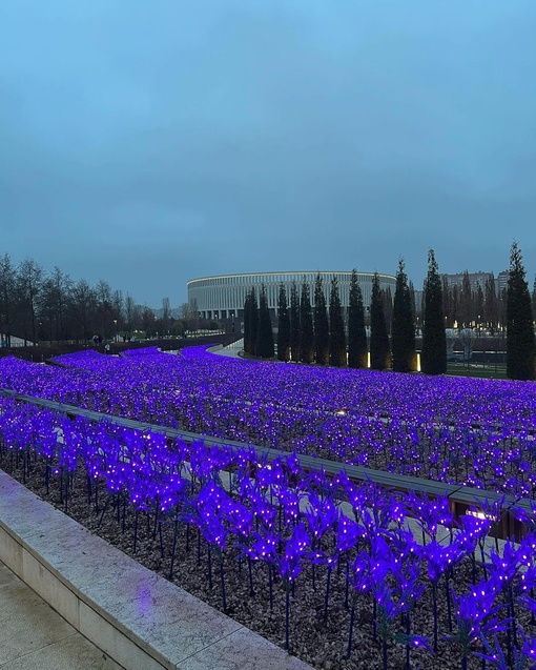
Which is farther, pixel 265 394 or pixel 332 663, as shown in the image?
pixel 265 394

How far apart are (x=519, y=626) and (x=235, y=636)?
169 centimetres

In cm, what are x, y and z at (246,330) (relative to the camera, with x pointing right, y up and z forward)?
(-232, 45, 5094)

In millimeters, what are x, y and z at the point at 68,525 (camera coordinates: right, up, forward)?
(-1913, -1827, 4547)

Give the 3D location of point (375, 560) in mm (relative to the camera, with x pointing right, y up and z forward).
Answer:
(678, -1416, 2980)

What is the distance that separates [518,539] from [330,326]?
29.7 meters

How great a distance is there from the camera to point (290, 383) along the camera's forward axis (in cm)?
1603

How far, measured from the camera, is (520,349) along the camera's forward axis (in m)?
21.8

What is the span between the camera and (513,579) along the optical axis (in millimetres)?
3004

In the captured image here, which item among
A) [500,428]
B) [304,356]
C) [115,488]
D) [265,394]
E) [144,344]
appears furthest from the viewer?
[144,344]

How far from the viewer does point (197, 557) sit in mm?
4102

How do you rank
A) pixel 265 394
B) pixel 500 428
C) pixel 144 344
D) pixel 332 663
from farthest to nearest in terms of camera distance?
pixel 144 344 → pixel 265 394 → pixel 500 428 → pixel 332 663

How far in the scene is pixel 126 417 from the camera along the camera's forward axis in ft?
38.3

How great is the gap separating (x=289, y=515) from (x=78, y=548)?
1.85 meters

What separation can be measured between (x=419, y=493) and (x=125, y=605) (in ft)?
10.5

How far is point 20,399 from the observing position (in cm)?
1220

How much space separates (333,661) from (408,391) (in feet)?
36.2

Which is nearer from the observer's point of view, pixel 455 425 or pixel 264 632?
pixel 264 632

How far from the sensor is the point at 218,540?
3.45 meters

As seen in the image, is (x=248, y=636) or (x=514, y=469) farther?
(x=514, y=469)

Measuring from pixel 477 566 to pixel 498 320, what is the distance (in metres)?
69.5

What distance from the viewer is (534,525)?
3602 mm

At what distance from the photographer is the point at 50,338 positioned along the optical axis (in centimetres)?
5403
